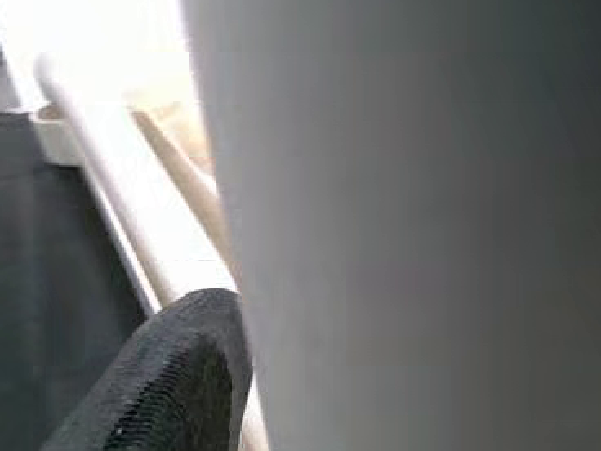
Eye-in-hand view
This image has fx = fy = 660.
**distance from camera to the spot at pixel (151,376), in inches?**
That's 2.9in.

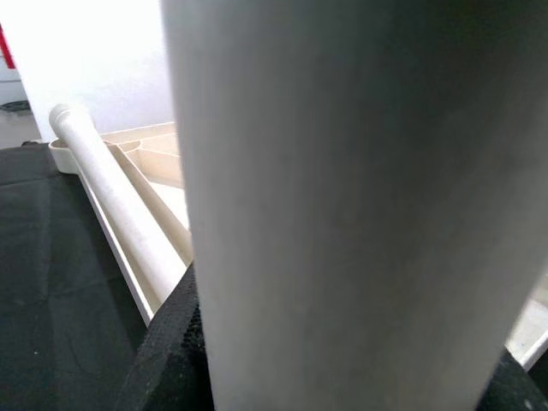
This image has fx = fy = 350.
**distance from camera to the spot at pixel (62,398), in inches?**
That's 7.3in.

